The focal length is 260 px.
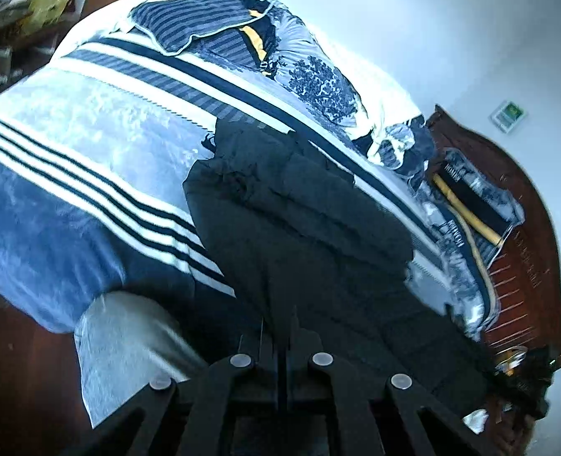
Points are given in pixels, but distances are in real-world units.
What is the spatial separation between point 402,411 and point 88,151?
47.1 cm

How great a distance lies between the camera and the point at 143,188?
1.148 feet

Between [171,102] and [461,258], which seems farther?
[461,258]

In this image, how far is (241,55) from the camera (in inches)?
32.69

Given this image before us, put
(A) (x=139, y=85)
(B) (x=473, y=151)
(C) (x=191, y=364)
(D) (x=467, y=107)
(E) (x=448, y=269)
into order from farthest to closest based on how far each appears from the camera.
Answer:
(D) (x=467, y=107), (B) (x=473, y=151), (E) (x=448, y=269), (A) (x=139, y=85), (C) (x=191, y=364)

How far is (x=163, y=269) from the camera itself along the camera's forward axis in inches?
11.77

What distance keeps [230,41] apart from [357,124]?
62.1 centimetres

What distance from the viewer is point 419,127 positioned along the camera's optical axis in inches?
44.19

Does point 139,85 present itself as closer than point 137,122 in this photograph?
No

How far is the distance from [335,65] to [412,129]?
50.6 cm

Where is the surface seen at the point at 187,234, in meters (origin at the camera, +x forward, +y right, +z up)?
(0.351, -0.133, -0.009)

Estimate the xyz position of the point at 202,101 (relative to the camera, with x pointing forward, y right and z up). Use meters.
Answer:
(0.575, -0.194, 0.326)

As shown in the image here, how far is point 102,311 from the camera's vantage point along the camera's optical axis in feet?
0.637

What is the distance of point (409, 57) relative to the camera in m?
1.586

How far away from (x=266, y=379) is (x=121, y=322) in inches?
7.46

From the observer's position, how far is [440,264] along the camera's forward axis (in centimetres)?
92.2

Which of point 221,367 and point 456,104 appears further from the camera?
point 456,104

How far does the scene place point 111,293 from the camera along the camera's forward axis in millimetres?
218

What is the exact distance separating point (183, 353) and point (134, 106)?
1.607 feet

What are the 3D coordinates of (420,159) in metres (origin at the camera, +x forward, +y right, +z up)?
(1.086, 0.684, 0.344)

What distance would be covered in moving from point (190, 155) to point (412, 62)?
85.10 inches

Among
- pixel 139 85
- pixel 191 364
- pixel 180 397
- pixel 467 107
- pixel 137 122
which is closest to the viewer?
pixel 180 397

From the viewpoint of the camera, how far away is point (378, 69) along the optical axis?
1.107m
